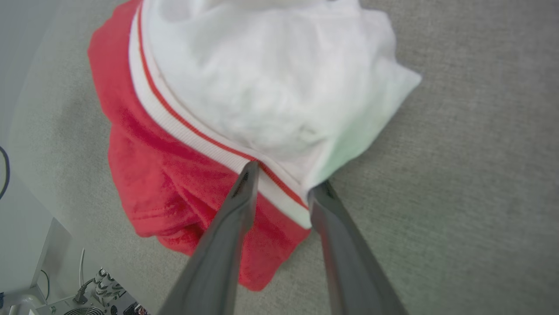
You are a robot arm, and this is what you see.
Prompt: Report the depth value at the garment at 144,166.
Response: 11.9 centimeters

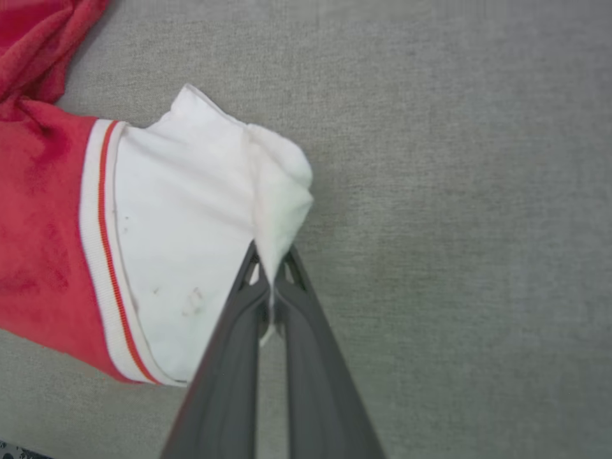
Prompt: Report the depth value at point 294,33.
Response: 16.4 centimeters

